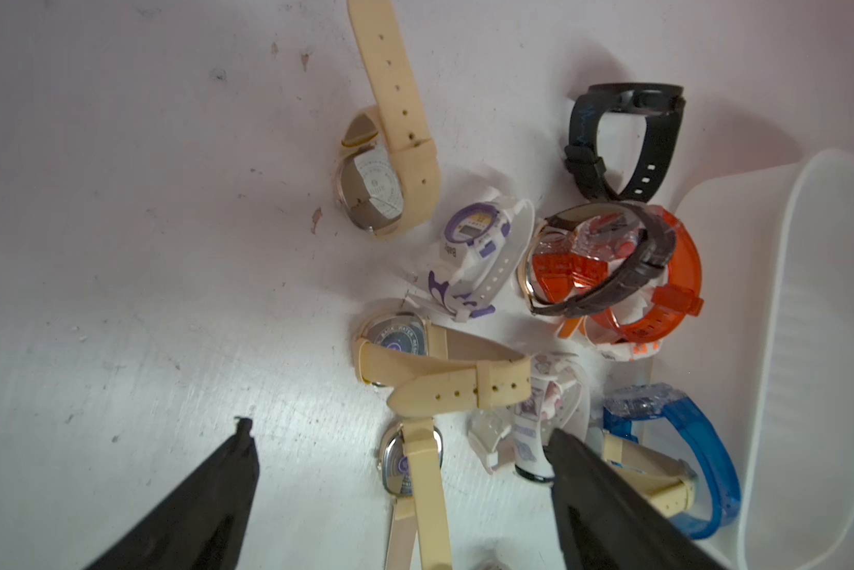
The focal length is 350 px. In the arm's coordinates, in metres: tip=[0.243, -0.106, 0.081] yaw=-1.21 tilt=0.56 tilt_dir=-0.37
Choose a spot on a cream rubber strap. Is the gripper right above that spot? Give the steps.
Cream rubber strap: at (409, 142)
Spot straight below the gripper: (338, 363)
Error right in the picture ≈ 0.011 m
Error up in the picture ≈ 0.083 m
Picture right, in the arm's axes = (cos(yaw), sin(yaw)) = (cos(-1.21), sin(-1.21)) = (0.353, -0.936)
Picture up, in the arm's axes = (-sin(yaw), cos(yaw)) = (0.936, 0.353)
Move = error right * picture right + error up * picture up = 0.011 * (0.353, -0.936) + 0.083 * (0.936, 0.353) = (0.082, 0.019) m
New position = tip + move = (0.243, -0.106) + (0.082, 0.019) = (0.325, -0.087) m
Distance to move = sqrt(0.082^2 + 0.019^2) = 0.084 m
Lined up (within 0.02 m)? 0.084 >= 0.02, so no
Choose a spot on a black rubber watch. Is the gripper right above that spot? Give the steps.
Black rubber watch: at (657, 101)
Spot straight below the gripper: (338, 363)
Error right in the picture ≈ 0.151 m
Error up in the picture ≈ 0.118 m
Picture right, in the arm's axes = (cos(yaw), sin(yaw)) = (cos(-1.21), sin(-1.21)) = (0.353, -0.936)
Picture up, in the arm's axes = (-sin(yaw), cos(yaw)) = (0.936, 0.353)
Move = error right * picture right + error up * picture up = 0.151 * (0.353, -0.936) + 0.118 * (0.936, 0.353) = (0.164, -0.100) m
New position = tip + move = (0.243, -0.106) + (0.164, -0.100) = (0.407, -0.206) m
Distance to move = sqrt(0.164^2 + (-0.100)^2) = 0.192 m
Lined up (within 0.02 m)? 0.192 >= 0.02, so no
